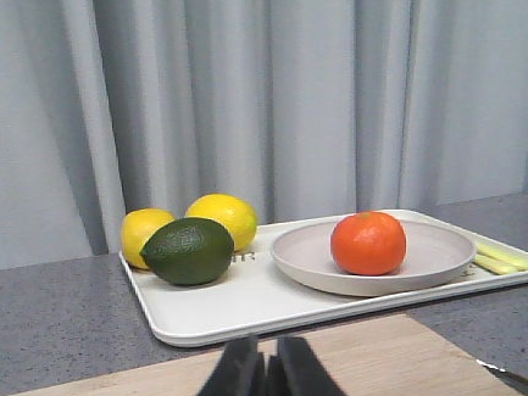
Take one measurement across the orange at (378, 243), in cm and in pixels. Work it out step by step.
Real span ~ 6.8 cm
Endpoints: (331, 243), (405, 243)
Span in pixels = 405 - 331 = 74 px
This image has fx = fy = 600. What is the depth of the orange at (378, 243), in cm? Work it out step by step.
Distance from the camera = focal length * real span / span in pixels = 600 * 6.8 / 74 = 55.1 cm
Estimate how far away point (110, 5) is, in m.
0.653
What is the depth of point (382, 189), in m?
0.810
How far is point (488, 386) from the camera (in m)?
0.362
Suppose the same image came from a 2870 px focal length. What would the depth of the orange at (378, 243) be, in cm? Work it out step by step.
Distance from the camera = focal length * real span / span in pixels = 2870 * 6.8 / 74 = 263.7 cm
